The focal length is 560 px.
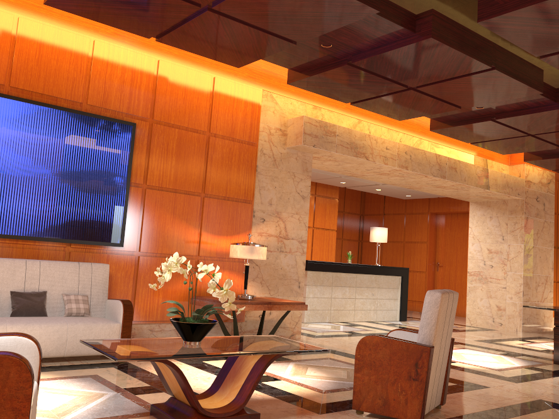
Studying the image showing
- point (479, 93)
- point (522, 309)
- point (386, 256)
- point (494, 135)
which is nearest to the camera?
point (479, 93)

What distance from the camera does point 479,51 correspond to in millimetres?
5701

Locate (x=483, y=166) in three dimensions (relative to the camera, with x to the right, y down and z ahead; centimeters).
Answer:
(417, -88, 1129)

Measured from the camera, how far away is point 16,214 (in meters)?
5.73

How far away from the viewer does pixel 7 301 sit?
5.41 meters

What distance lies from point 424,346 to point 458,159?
24.6ft

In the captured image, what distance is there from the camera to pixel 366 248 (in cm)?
1670

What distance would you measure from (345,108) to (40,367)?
6.66 meters

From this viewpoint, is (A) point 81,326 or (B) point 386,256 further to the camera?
(B) point 386,256

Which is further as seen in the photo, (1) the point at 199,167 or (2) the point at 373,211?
(2) the point at 373,211

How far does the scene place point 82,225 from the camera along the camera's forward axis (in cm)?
614

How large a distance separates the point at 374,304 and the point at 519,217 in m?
3.58

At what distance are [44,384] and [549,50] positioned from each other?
17.6ft

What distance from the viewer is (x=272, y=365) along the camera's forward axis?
5.90 m

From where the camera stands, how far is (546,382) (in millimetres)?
6010

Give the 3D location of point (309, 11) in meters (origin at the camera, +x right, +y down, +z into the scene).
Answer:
(0.26, -1.73, 4.84)

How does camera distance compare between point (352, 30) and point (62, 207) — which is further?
point (62, 207)

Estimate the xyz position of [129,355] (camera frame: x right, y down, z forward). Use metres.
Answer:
(-0.87, 0.85, 3.28)

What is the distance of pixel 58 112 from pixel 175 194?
5.41ft

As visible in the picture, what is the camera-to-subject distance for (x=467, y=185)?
405 inches

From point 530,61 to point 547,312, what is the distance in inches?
253

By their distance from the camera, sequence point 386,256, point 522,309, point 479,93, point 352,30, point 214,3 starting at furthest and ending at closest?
point 386,256 → point 522,309 → point 479,93 → point 352,30 → point 214,3

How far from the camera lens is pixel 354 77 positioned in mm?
6445
